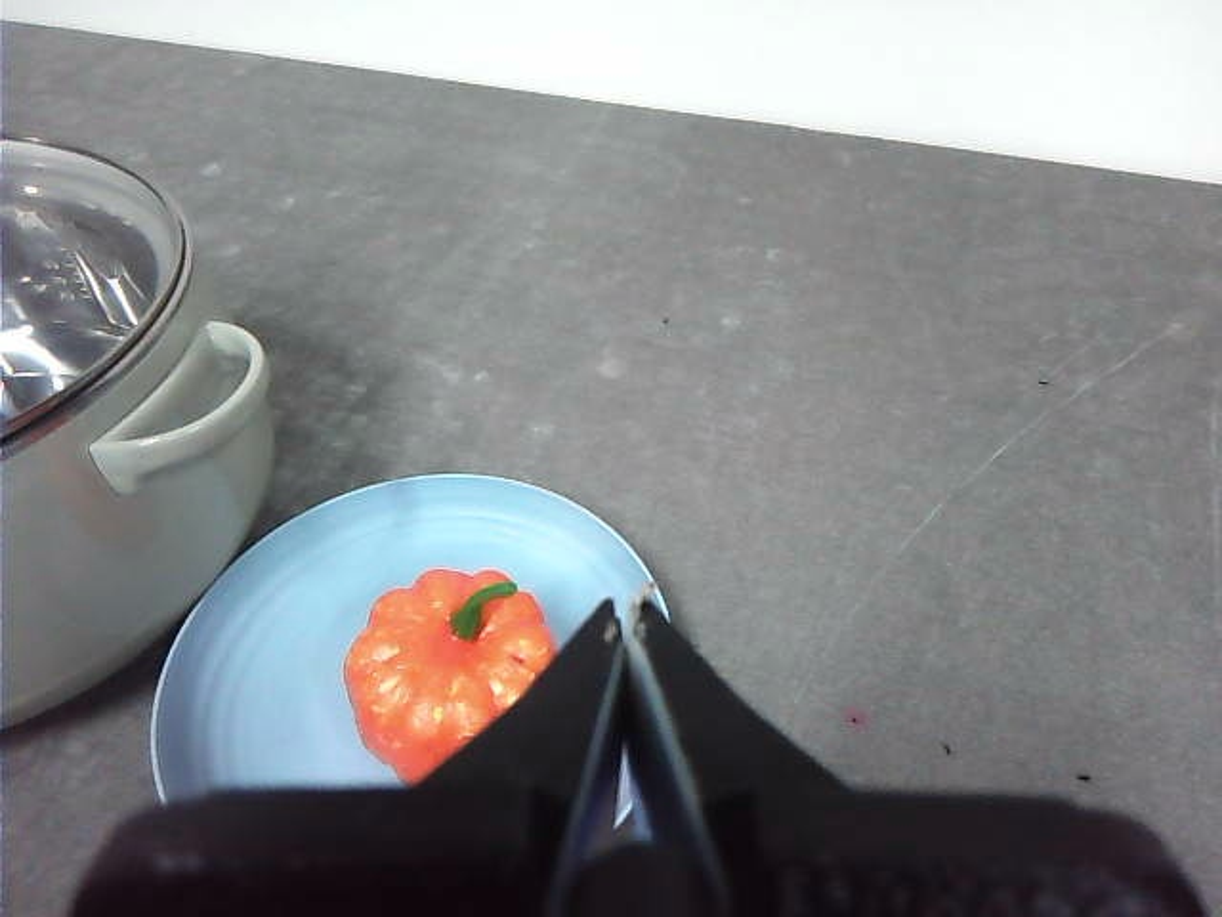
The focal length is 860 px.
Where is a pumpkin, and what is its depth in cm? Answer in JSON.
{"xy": [449, 665], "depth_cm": 30.2}
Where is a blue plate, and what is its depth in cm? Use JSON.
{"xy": [258, 660], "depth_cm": 36.0}
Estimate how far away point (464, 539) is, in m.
0.41
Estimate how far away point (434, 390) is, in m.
0.48
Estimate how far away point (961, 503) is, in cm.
43.6
